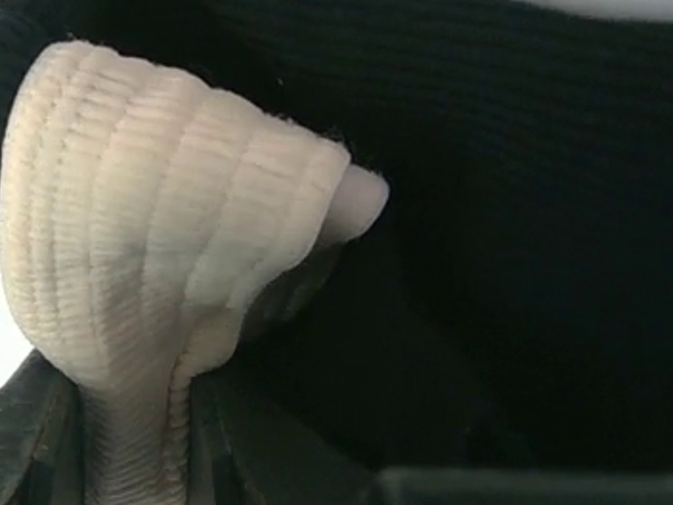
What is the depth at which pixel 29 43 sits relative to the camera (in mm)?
94

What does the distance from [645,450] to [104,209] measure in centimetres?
7.2

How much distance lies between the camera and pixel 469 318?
116 mm

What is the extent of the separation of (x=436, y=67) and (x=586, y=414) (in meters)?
0.048

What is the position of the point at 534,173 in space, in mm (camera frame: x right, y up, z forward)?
(22, 9, 101)

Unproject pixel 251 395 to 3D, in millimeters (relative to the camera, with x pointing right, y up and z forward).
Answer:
(-11, -19, 109)

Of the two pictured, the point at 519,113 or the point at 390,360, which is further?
the point at 390,360

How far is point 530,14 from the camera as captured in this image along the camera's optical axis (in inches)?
3.67

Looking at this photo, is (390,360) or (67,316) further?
(390,360)

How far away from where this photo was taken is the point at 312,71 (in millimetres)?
108

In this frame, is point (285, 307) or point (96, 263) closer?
point (96, 263)

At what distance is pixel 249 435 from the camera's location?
0.094 meters

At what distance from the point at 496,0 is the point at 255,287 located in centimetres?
4.2

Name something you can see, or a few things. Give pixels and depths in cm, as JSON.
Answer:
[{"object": "firmer beige waistband", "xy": [151, 211], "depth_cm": 9.1}]

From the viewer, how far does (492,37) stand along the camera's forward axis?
0.096 meters

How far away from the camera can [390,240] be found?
0.385 ft

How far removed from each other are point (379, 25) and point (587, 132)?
0.026 m

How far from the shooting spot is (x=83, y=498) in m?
0.123
